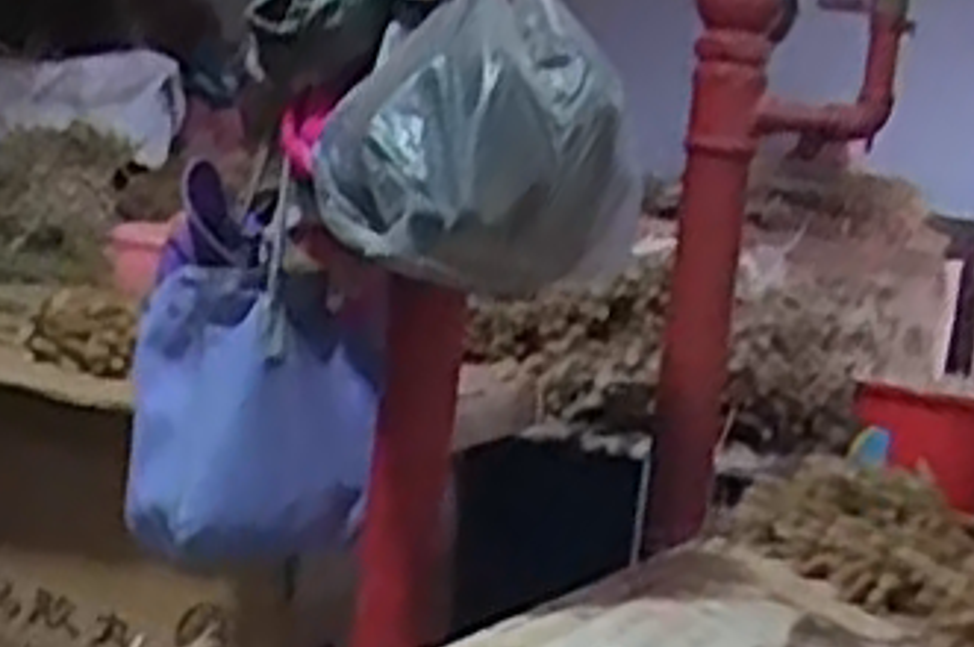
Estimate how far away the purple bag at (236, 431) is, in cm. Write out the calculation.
Edge pixels: (251, 267), (251, 559)
True span ≈ 28.0 cm
Apparent span = 559 − 267 = 292 px
Focal length ≈ 1720 px
Distance = focal length × true span ÷ apparent span = 1720 × 28.0 ÷ 292 = 164.9 cm
